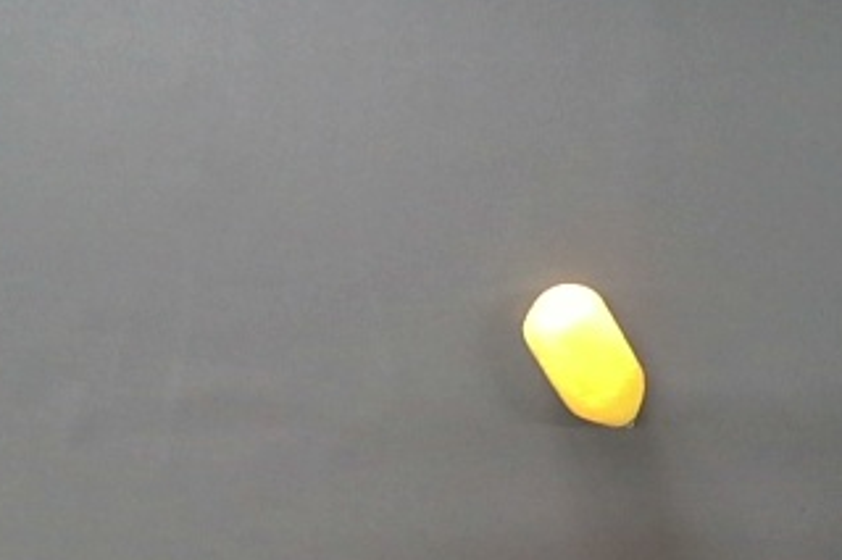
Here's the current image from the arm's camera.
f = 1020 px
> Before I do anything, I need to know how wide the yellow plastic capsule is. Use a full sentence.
To grasp the yellow plastic capsule, the gripper must open about 4.6cm.
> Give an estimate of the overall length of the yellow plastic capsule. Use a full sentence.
At full length, the yellow plastic capsule measures close to 8.6cm.
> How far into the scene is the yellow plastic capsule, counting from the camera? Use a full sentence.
The distance from the camera to the yellow plastic capsule is 53.8cm.
